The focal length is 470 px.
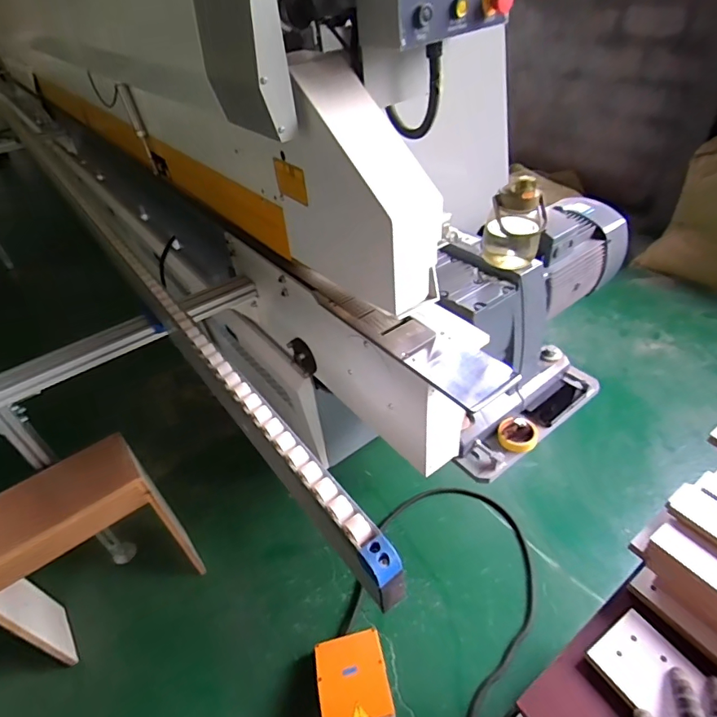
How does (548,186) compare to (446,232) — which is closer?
(446,232)

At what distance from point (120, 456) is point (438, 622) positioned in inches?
40.36

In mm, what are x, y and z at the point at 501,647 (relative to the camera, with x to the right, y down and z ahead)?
(407, 822, 1332)

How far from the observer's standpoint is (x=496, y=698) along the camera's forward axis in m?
1.25

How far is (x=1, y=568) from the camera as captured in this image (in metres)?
1.07

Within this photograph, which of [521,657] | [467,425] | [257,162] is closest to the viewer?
[257,162]

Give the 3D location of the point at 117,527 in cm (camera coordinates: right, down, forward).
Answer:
(-82.0, 57.6, 159.5)

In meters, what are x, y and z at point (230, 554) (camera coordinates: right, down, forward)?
(-0.435, 0.664, 1.585)

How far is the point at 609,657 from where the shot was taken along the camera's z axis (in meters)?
0.63

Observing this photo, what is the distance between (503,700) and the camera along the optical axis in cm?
124.8

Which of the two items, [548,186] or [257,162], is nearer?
[257,162]

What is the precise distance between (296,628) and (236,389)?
916 millimetres

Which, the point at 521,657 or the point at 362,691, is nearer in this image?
the point at 362,691

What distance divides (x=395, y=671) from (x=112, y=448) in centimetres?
99.1

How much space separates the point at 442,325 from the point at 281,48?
0.54 m

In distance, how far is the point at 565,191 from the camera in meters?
2.54

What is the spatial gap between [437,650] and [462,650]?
0.225 feet

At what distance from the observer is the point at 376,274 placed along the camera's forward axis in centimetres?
85.6

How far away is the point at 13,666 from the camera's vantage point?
1.41m

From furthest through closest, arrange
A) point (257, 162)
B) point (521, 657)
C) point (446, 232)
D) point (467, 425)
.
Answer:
point (521, 657) > point (467, 425) > point (257, 162) > point (446, 232)

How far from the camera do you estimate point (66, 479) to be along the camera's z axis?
1173 mm

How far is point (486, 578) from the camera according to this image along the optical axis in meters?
1.47

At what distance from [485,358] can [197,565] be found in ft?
3.85
